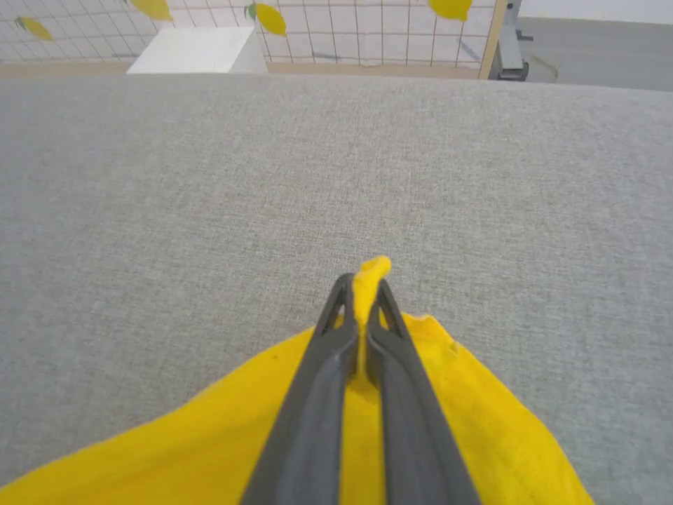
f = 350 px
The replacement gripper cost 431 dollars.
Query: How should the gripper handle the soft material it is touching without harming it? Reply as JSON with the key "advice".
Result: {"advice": "Pinch a fold gently and lift slowly so the fabric isn't snagged or torn."}
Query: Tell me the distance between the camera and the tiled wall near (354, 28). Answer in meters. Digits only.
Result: 0.649
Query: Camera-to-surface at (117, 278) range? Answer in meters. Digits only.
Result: 0.159
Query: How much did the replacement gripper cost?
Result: 431 dollars
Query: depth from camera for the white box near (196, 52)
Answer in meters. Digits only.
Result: 0.672
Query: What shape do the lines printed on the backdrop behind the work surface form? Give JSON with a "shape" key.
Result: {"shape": "square grid"}
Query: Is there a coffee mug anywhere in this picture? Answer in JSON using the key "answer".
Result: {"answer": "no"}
